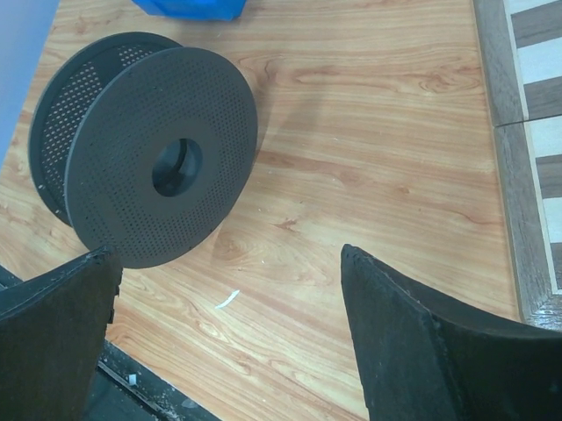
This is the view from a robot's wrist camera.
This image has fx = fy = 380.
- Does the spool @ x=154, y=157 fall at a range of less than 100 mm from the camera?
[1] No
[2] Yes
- 1
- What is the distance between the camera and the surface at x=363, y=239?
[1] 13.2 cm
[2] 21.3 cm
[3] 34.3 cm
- 3
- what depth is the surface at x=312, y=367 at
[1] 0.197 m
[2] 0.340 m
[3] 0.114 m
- 2
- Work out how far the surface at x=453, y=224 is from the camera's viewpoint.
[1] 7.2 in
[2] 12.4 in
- 2
